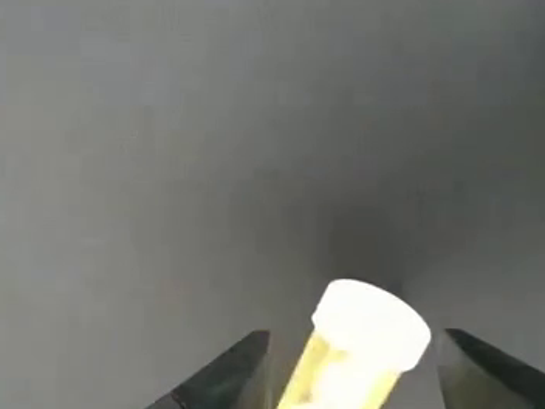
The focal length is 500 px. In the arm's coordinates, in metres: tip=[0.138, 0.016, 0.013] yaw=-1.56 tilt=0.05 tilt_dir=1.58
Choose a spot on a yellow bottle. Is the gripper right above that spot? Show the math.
Yellow bottle: at (335, 392)
Going straight down, the gripper lands at: (353, 339)
Error right in the picture ≈ -0.004 m
Error up in the picture ≈ -0.013 m
Picture right, in the arm's axes = (cos(yaw), sin(yaw)) = (cos(-1.56), sin(-1.56)) = (0.011, -1.000)
Picture up, in the arm's axes = (-sin(yaw), cos(yaw)) = (1.000, 0.011)
Move = error right · picture right + error up · picture up = -0.004 · (0.011, -1.000) + (-0.013) · (1.000, 0.011) = (-0.013, 0.004) m
Target = tip + move = (0.138, 0.016) + (-0.013, 0.004) = (0.125, 0.020) m
Length of the move = √((-0.013)² + 0.004²) = 0.014 m
Lined up (within 0.02 m)? 0.014 < 0.02, so yes
